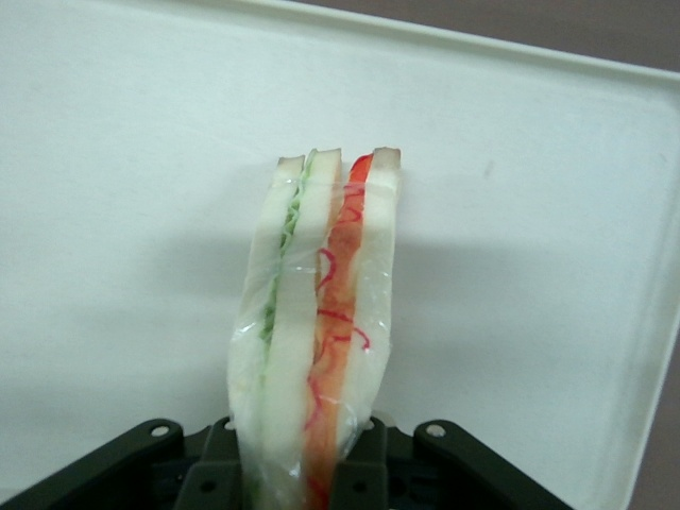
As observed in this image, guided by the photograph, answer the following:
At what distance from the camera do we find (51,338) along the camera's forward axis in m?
0.195

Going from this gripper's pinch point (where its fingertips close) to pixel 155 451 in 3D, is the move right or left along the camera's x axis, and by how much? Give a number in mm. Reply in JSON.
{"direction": "left", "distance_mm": 35}

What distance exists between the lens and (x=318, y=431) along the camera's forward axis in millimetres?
104

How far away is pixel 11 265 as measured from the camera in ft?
0.615

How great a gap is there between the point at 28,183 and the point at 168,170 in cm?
6.1

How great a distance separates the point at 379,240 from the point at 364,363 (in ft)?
0.138

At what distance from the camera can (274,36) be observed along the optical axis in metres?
0.181

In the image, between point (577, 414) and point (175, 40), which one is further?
point (577, 414)

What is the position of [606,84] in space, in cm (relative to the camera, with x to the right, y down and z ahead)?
(12.9, -8.6, 20.0)

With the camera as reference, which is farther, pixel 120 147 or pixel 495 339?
pixel 495 339

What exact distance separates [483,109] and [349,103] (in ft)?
0.214

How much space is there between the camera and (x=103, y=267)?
0.192 metres

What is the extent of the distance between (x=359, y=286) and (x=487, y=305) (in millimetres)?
115

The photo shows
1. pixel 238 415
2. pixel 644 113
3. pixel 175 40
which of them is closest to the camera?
pixel 238 415

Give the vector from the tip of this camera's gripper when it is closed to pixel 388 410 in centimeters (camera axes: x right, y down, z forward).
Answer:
(3.6, 2.8, 5.7)

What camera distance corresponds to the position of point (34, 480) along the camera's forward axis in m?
0.208

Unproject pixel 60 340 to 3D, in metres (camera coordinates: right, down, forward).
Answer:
(-0.136, 0.038, 0.196)

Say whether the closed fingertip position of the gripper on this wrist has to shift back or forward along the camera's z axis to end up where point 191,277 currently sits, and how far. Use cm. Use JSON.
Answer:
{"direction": "forward", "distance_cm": 3.3}

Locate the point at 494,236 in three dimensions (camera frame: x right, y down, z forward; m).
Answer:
(0.077, -0.012, 0.209)

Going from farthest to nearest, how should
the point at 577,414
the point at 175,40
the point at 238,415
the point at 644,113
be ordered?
1. the point at 577,414
2. the point at 644,113
3. the point at 175,40
4. the point at 238,415

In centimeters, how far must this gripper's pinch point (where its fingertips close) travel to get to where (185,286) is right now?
8.2

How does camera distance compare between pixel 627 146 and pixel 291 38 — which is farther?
pixel 627 146

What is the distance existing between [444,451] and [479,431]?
0.144 metres

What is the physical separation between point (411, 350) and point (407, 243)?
5.6 cm

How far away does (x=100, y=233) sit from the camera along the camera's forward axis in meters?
0.189

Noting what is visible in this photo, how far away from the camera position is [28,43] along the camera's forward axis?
0.563 ft

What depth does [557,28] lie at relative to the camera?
0.639 feet
